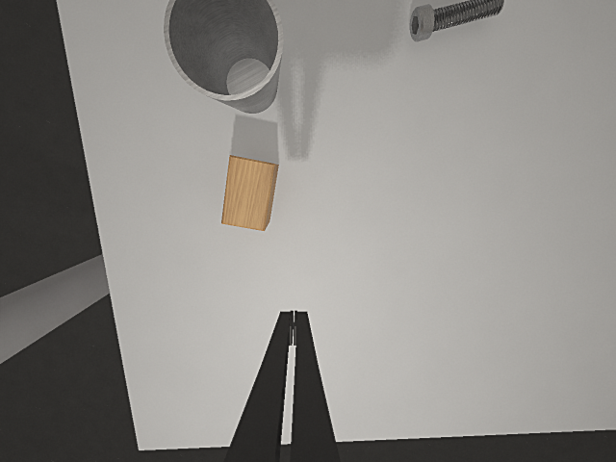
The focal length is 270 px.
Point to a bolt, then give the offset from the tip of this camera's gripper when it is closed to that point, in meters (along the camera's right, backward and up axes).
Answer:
(449, 16), offset (0.127, -0.071, 0.231)

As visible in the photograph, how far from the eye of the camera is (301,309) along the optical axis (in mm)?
301

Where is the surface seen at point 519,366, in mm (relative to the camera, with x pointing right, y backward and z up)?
(255, -328, -163)

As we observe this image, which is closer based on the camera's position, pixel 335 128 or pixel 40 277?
pixel 335 128

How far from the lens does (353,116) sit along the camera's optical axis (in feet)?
0.852

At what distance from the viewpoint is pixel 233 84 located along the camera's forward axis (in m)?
0.246

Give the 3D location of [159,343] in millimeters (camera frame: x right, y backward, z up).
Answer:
(-167, -304, -126)

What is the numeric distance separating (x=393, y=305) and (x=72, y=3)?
413mm

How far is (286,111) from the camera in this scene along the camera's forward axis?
0.841 feet

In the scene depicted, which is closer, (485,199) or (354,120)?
(354,120)

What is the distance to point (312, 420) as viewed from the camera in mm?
86

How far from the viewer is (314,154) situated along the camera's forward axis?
0.266 m

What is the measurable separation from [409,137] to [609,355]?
1.202ft

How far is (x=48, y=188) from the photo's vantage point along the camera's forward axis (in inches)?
45.44

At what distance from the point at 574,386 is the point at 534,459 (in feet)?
6.401

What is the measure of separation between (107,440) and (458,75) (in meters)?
2.112

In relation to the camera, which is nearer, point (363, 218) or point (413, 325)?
point (363, 218)

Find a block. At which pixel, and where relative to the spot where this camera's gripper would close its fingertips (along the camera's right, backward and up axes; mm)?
(249, 192), offset (-40, -67, 82)

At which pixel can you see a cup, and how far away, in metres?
[227,49], 0.221 metres

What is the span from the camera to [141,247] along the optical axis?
28.0cm
